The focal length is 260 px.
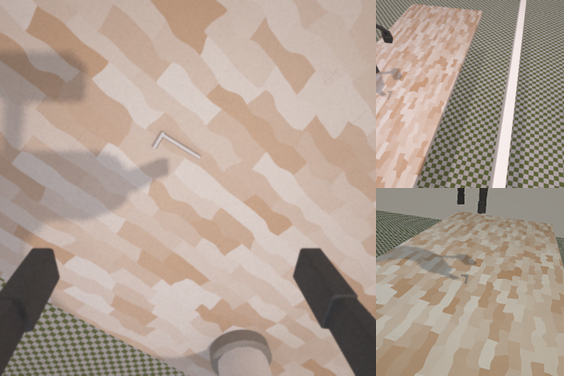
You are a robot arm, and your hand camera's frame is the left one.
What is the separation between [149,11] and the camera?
21.9 centimetres

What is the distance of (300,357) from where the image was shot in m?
0.417

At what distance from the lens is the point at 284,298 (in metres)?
0.363

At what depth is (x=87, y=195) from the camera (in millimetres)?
283

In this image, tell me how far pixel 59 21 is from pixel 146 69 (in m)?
0.081

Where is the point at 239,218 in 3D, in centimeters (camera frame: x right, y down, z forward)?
(5.9, 3.6, 30.7)

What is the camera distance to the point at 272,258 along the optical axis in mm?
334

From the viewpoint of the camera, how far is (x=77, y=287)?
333 millimetres

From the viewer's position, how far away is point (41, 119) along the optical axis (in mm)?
248

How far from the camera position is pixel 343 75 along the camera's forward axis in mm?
251

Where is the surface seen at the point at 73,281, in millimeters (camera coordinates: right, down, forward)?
(-147, 120, 329)

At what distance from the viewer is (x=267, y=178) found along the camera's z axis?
11.37 inches

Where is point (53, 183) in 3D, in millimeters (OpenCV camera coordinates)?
(-145, -5, 275)
